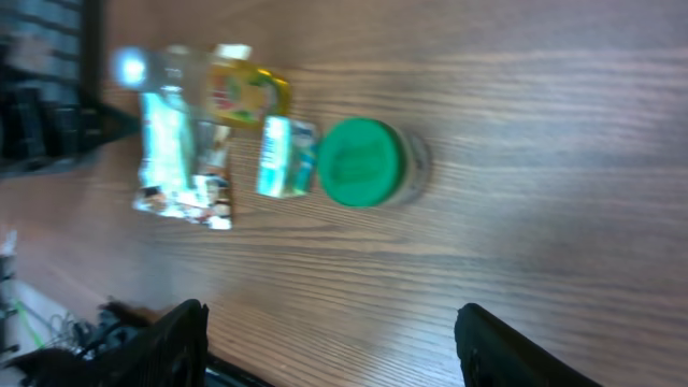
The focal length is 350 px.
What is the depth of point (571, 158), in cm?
25.5
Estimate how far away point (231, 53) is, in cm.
41.3
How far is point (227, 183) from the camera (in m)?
0.43
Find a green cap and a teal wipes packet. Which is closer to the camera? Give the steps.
Green cap: pixel (361, 162), depth ≈ 25.0 cm
Teal wipes packet: pixel (290, 134), depth ≈ 32.5 cm
Depths: 25.0 < 32.5
Closer: green cap
